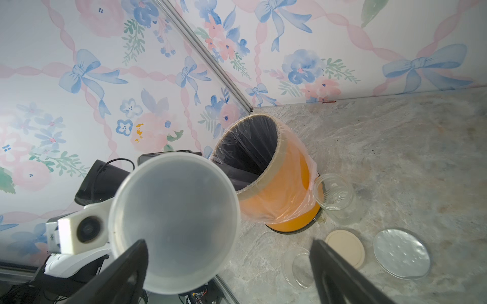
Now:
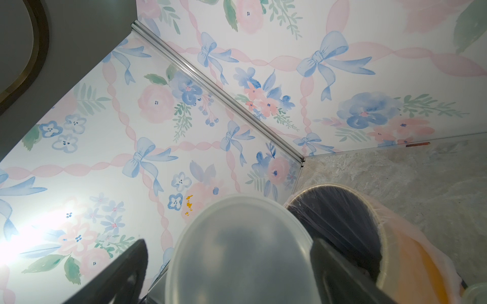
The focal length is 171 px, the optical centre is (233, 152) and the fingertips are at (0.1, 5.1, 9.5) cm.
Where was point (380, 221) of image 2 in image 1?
[280, 132]
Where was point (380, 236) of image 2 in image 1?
[277, 141]
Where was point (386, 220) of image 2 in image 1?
[283, 131]
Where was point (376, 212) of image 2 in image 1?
[279, 127]
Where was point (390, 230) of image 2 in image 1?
[284, 138]
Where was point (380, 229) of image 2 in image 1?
[279, 137]
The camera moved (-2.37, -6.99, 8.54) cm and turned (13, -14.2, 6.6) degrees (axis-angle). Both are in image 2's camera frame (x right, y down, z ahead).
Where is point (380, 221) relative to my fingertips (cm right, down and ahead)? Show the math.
In image 1: (280, 132)
Lens distortion: small, but non-square pixels can throw off triangulation
Estimated depth: about 24.4 cm
Right of the camera: about 21.2 cm
Down from the camera: about 9.2 cm
Offset = (right, down, depth) - fingertips = (21.2, 9.2, 24.4) - (0.1, 5.1, 9.5) = (21.1, 4.1, 14.9) cm
Is that point where the fingertips would close? no
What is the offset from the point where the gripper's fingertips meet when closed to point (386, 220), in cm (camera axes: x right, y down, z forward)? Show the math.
In image 1: (283, 131)
Lens distortion: small, but non-square pixels can throw off triangulation
Estimated depth: about 24.2 cm
Right of the camera: about 21.8 cm
Down from the camera: about 9.1 cm
Offset = (right, down, depth) - fingertips = (21.8, 9.1, 24.2) - (0.1, 5.1, 9.5) = (21.7, 4.0, 14.7) cm
Is that point where the fingertips would close? no
